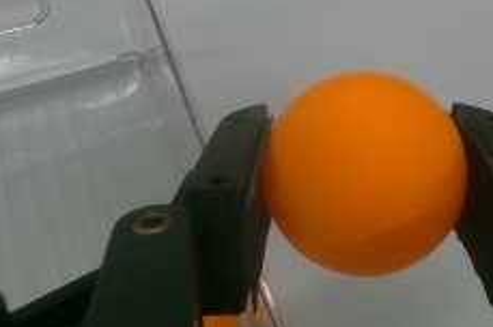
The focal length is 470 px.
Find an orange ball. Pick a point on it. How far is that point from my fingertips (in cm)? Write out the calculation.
Where the fingertips would meet: pixel (354, 145), depth: about 11.4 cm
Orange ball: pixel (367, 153), depth: about 6.9 cm
Ahead = object depth - fingertip depth = 6.9 - 11.4 = -4.5 cm
Right of the fingertips: about -0.2 cm
Down from the fingertips: about -0.2 cm
Straight-line distance = sqrt(ahead^2 + right^2 + down^2) = sqrt((-4.5)^2 + (-0.2)^2 + (-0.2)^2) = 4.5 cm
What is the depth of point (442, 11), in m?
0.283
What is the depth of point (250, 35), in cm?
25.4
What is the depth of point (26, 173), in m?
0.200
